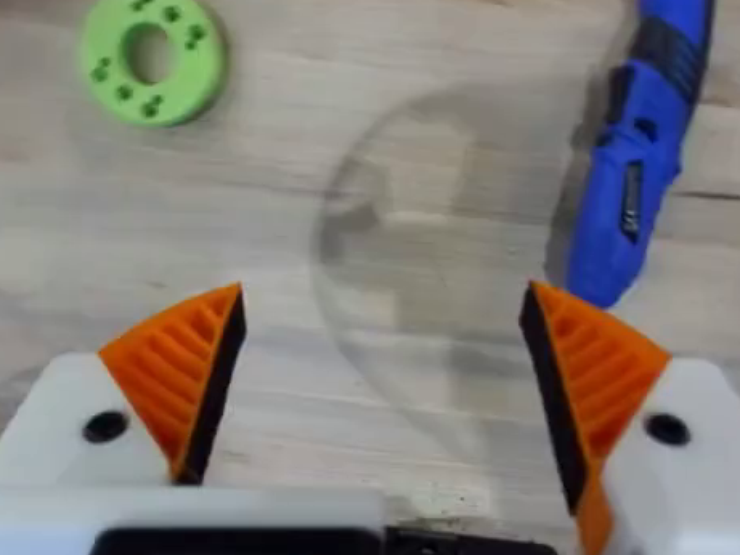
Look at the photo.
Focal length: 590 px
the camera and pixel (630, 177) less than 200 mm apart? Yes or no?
No.

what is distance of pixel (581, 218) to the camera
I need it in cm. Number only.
36.9

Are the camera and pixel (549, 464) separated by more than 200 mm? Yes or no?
Yes.

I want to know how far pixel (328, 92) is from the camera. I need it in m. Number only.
0.387

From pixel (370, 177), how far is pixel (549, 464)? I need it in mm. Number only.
248

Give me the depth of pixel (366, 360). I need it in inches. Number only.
16.7

